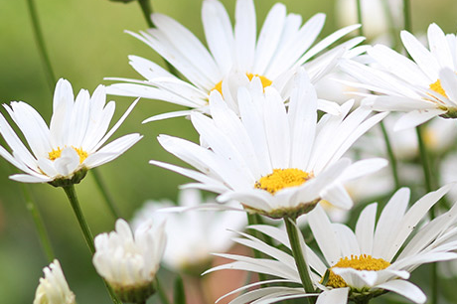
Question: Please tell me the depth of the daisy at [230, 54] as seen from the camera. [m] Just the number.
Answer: 0.332

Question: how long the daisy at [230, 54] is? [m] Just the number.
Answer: 0.065

